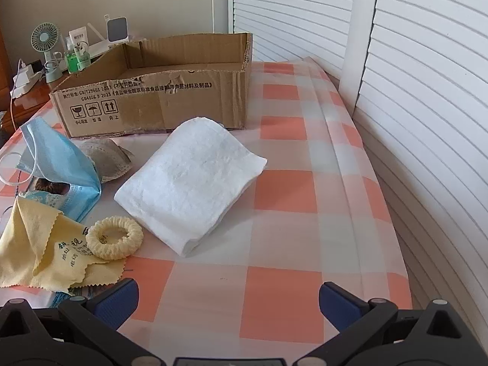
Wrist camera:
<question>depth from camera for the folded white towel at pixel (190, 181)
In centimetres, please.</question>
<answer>23.6 cm</answer>
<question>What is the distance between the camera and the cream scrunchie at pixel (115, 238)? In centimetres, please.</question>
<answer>22.1 cm</answer>
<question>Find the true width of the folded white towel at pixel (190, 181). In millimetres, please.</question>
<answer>111 mm</answer>
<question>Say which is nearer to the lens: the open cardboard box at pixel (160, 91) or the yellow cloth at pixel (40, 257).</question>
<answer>the yellow cloth</answer>
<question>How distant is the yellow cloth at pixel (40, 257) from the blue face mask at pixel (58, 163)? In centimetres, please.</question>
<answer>8.5 cm</answer>
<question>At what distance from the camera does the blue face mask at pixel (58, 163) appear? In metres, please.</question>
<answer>0.215 m</answer>
